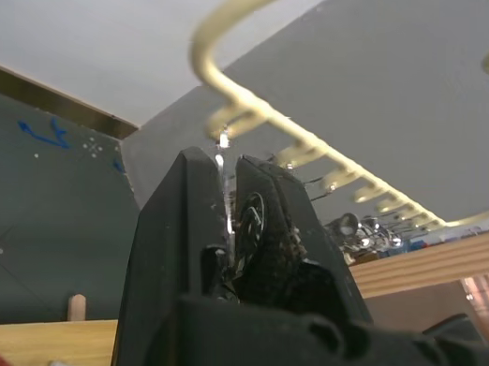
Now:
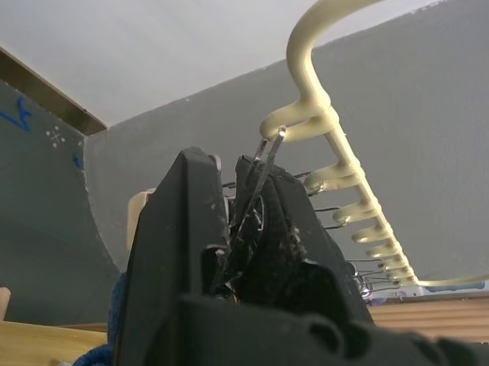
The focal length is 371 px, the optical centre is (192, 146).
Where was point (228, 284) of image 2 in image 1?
on the gripper
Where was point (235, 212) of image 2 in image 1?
on the gripper
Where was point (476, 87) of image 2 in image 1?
out of view
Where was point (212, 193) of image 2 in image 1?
on the gripper
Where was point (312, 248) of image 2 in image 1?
on the gripper
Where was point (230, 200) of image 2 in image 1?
on the gripper
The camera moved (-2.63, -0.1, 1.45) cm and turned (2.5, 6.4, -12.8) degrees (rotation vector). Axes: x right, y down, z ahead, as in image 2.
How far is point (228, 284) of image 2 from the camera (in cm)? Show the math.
In image 1: it moves with the camera, so can't triangulate
Depth ≈ 7.3 cm
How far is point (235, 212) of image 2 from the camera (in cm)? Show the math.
In image 1: it moves with the camera, so can't triangulate
Depth ≈ 8.0 cm
